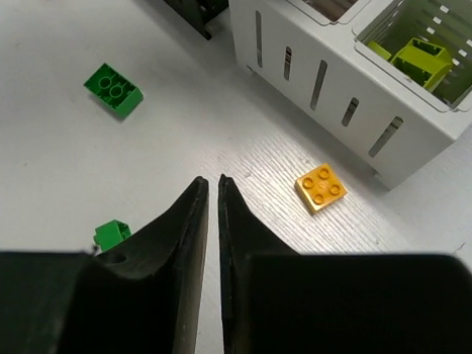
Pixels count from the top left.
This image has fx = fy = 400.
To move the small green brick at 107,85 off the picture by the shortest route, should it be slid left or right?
left
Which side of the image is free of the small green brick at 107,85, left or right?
right
